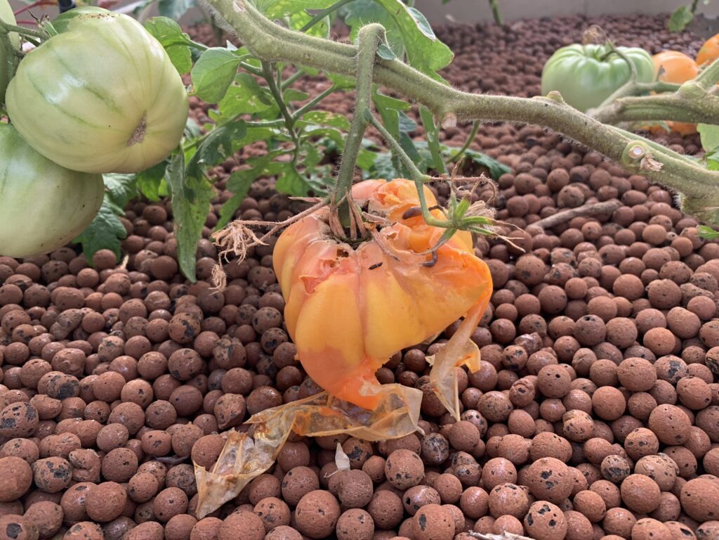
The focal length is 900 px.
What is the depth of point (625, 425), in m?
0.381
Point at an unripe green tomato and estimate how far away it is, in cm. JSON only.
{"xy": [100, 95], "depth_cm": 35.2}
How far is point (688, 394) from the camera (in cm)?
38.1
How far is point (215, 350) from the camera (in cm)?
41.8
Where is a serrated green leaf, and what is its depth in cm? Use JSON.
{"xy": [188, 211], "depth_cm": 44.6}
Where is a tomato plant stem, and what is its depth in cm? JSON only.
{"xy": [359, 118], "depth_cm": 35.4}
